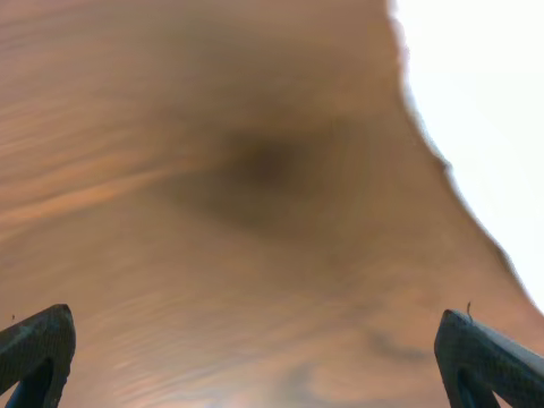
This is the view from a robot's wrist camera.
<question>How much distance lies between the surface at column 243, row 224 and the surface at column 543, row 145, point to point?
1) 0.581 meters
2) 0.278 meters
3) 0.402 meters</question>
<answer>2</answer>
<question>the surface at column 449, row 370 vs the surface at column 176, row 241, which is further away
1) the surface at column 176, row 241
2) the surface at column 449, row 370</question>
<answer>1</answer>
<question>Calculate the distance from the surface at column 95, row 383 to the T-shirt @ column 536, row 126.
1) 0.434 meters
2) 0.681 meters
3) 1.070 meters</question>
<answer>1</answer>
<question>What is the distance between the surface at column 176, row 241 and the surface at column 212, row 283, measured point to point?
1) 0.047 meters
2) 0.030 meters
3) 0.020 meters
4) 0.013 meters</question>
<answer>1</answer>
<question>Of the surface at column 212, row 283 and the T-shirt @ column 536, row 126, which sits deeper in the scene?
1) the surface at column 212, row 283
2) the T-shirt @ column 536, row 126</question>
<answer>2</answer>
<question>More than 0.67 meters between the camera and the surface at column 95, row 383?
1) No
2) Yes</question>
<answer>1</answer>
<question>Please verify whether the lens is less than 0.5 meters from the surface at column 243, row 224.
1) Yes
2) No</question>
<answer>1</answer>
